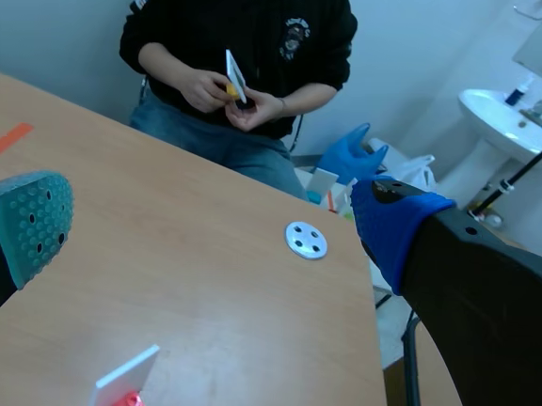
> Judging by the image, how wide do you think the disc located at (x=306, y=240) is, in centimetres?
Best guess: 7.6 centimetres.
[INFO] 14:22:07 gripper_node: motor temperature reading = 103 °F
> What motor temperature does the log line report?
The log line reports a motor temperature of 103 °F.
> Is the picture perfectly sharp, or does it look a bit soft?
It looks a bit soft and hazy, without much fine detail.
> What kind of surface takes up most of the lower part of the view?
It is a light brown, wood-coloured tabletop.
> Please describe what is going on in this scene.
A person in a dark top and blue jeans sits by a table, holding a white flat piece with something yellow at its base. Two gripper fingers, one with a teal tip and one with a blue tip, reach in from the sides. A round white piece with dark holes lies on the table, and a sink and some bags are in the background.
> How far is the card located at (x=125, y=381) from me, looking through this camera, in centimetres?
About 29.7 centimetres from the camera.
